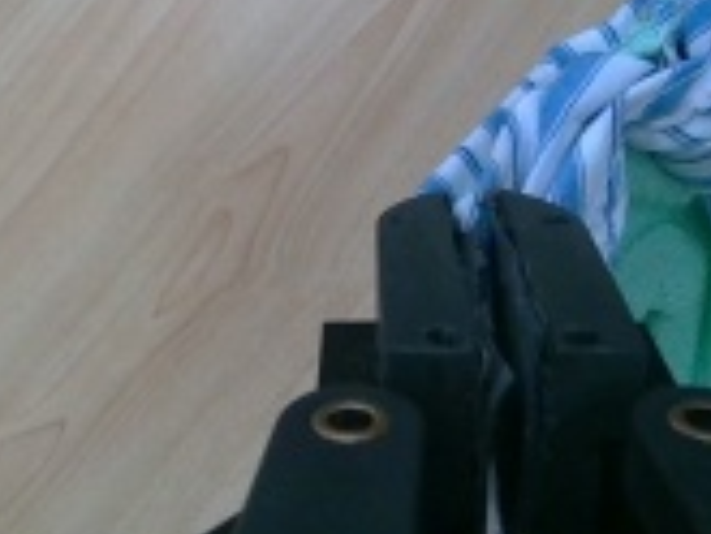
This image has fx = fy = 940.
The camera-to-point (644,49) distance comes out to 12.6cm.
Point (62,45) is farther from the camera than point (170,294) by 4.5cm.
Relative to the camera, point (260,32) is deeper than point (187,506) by 5.3cm.
